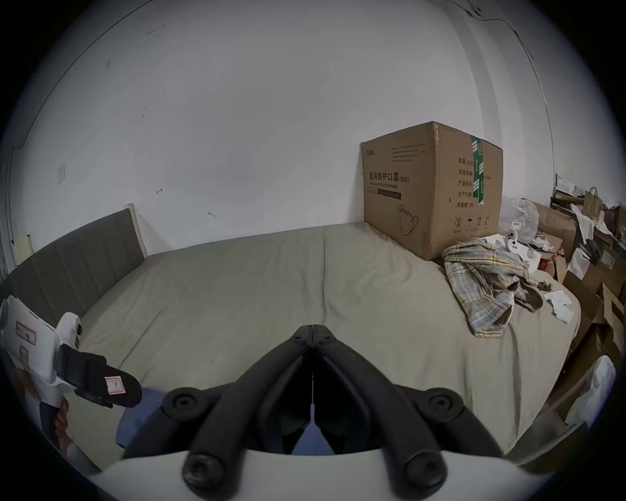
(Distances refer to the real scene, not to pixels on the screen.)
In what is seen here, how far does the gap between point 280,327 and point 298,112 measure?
104.7 cm

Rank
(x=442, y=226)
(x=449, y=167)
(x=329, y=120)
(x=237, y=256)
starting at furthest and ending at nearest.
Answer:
(x=329, y=120)
(x=237, y=256)
(x=442, y=226)
(x=449, y=167)

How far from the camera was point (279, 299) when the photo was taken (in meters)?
0.470

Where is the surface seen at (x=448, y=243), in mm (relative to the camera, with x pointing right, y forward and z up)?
(517, 585, 28)

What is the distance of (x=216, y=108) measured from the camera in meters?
0.740

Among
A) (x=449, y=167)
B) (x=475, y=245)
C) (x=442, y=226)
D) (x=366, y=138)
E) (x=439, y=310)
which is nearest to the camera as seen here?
(x=439, y=310)

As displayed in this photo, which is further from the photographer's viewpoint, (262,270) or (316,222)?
(316,222)

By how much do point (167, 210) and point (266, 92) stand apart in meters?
0.907

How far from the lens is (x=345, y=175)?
1031 millimetres

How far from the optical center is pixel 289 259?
0.694 metres

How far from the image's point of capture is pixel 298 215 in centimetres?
107.3

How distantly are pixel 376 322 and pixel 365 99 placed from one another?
1.186m

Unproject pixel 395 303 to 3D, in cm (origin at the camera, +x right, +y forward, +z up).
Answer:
(20.4, 41.6, -12.9)

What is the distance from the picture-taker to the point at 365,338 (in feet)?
1.081

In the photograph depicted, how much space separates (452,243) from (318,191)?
754 millimetres

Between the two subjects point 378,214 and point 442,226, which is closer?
point 442,226

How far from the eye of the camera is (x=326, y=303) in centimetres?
44.1

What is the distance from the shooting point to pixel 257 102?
777 mm

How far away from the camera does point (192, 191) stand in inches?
35.31

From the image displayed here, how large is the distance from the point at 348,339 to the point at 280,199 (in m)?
0.868

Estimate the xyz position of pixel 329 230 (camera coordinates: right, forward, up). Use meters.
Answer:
(0.089, 1.003, 0.114)

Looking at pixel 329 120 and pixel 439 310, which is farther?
pixel 329 120

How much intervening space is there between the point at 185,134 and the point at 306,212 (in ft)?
2.896
